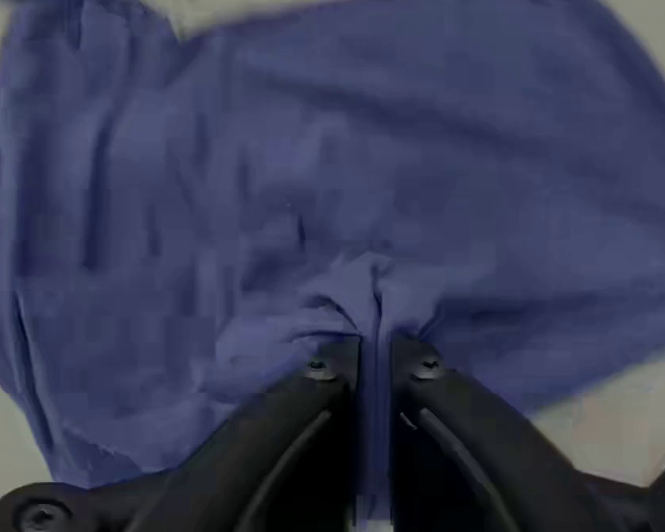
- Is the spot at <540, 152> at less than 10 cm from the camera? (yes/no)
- No.
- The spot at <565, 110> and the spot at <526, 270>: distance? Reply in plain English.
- 13.4 cm or so.
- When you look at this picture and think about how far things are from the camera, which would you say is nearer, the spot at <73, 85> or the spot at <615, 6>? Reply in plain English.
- The spot at <73, 85> is closest.
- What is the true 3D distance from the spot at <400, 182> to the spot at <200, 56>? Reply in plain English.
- Looks like 15.8 cm.
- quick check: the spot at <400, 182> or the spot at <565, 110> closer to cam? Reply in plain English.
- The spot at <400, 182>, I think.
